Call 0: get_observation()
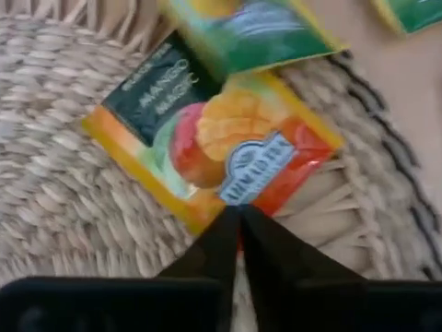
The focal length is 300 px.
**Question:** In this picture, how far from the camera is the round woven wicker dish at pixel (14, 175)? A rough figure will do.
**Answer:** 110 millimeters.

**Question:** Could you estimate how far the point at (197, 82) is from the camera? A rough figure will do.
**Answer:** 111 millimeters.

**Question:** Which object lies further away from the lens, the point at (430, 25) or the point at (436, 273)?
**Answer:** The point at (430, 25).

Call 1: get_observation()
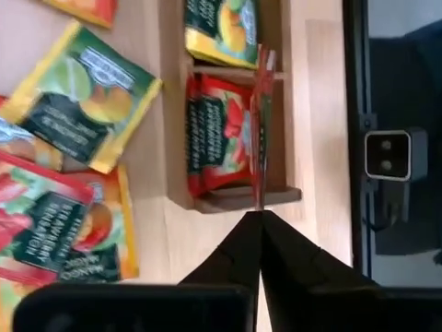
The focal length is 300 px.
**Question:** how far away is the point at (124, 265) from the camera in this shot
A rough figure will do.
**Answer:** 192 millimeters.

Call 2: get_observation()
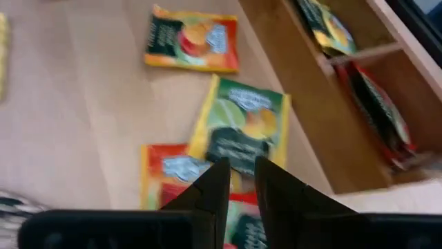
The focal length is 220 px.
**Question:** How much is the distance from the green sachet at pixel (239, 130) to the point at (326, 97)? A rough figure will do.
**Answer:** 62 millimeters.

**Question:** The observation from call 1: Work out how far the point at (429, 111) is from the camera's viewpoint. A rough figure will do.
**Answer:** 595 millimeters.

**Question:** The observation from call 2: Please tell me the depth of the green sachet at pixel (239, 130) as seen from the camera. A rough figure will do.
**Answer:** 159 millimeters.

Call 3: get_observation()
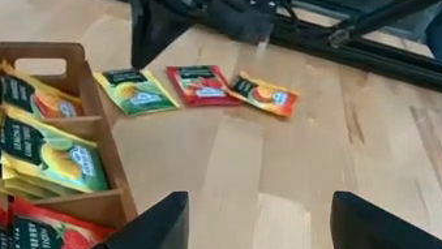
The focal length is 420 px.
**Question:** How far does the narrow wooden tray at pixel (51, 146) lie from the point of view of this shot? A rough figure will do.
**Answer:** 275 millimeters.

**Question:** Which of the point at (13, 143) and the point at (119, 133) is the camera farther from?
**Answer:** The point at (119, 133).

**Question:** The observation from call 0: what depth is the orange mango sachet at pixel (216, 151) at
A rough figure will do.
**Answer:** 108 millimeters.

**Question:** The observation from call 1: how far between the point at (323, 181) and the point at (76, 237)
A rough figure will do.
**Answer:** 206 millimeters.

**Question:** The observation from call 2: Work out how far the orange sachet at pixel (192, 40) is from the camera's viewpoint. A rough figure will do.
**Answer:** 186 millimeters.

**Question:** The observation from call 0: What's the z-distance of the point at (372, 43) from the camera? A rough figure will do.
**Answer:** 132 millimeters.

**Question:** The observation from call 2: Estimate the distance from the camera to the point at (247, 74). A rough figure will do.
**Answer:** 186 millimeters.

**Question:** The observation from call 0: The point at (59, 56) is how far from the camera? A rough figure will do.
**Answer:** 123 millimeters.

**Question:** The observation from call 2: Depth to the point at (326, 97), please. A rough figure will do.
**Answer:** 148 millimeters.

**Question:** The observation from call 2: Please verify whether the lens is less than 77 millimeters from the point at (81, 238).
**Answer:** Yes.

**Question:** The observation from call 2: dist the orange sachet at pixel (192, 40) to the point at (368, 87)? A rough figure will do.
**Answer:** 134 millimeters.

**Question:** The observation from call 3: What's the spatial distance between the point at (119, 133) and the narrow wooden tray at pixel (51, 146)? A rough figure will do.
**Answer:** 109 millimeters.

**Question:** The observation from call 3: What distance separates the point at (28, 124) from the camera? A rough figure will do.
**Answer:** 277 millimeters.

